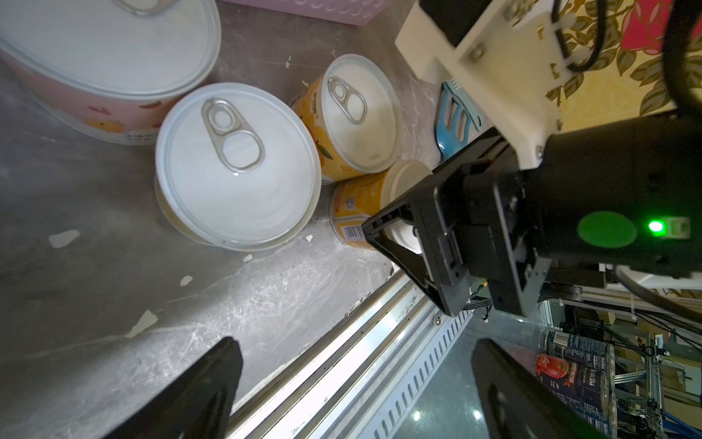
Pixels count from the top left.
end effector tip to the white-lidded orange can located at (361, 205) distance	11 cm
